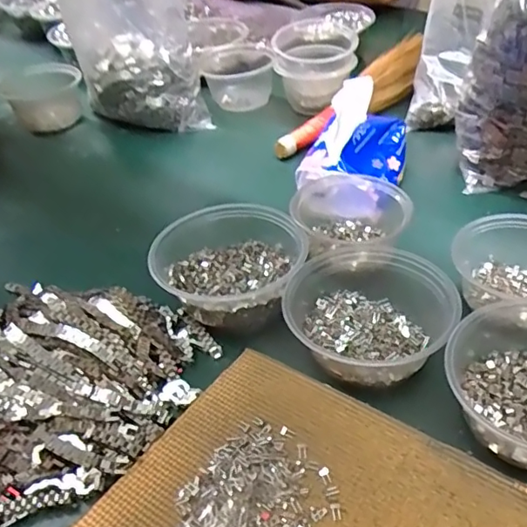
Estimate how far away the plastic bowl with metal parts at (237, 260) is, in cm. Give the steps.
Opposite edges: (147, 255), (307, 255)
Physical size ≈ 14.7 cm
Apparent size = 307 - 147 = 160 px
Focal length ≈ 550 px
Depth = focal length * physical size / apparent size = 550 * 14.7 / 160 = 50.5 cm
